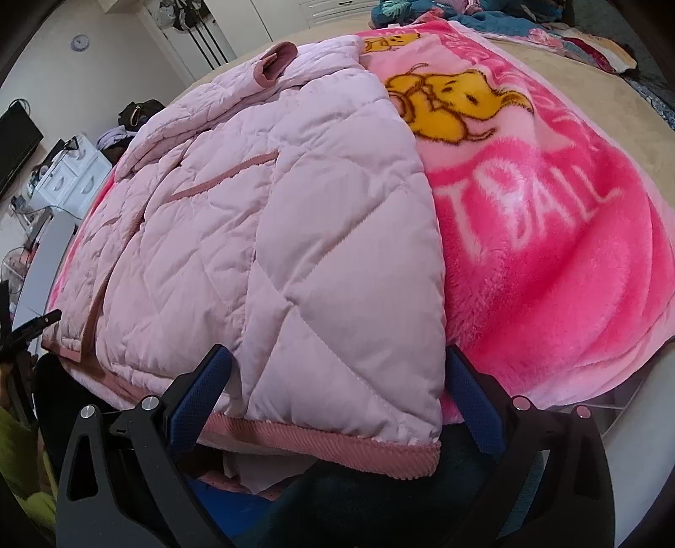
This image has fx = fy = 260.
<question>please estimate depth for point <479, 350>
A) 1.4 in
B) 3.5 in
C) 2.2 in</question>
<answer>B)</answer>
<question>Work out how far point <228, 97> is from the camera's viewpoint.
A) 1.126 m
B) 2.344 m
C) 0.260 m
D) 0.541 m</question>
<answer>C)</answer>
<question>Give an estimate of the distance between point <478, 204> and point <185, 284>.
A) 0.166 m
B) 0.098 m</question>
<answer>A)</answer>
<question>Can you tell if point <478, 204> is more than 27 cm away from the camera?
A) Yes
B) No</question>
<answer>B)</answer>
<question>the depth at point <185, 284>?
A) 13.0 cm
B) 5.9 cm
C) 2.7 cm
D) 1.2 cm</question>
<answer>A)</answer>
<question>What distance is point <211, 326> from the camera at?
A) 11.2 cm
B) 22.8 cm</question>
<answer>A)</answer>
